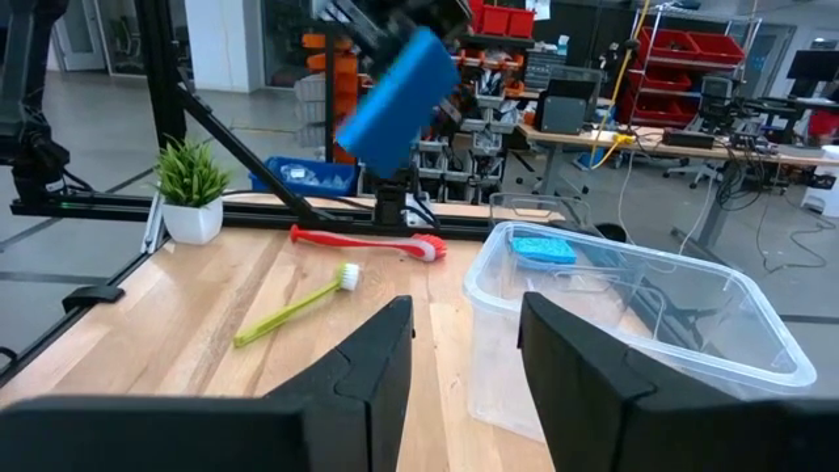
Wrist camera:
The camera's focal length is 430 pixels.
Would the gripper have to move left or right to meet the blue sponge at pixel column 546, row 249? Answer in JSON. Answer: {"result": "right"}
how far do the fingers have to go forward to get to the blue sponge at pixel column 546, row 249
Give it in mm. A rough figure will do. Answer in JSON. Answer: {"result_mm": 359}
